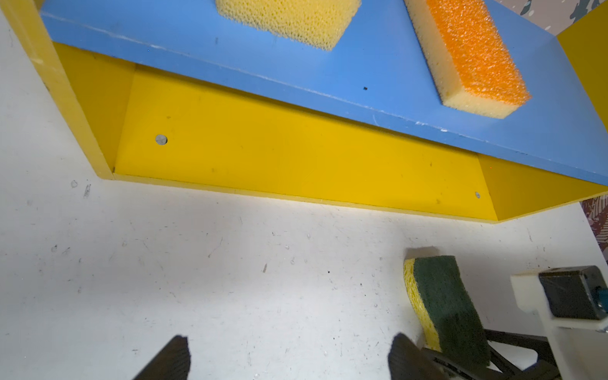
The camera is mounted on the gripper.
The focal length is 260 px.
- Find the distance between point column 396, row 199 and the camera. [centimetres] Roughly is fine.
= 33
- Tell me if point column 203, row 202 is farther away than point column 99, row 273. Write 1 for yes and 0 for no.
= 1
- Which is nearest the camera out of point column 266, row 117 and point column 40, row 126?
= point column 40, row 126
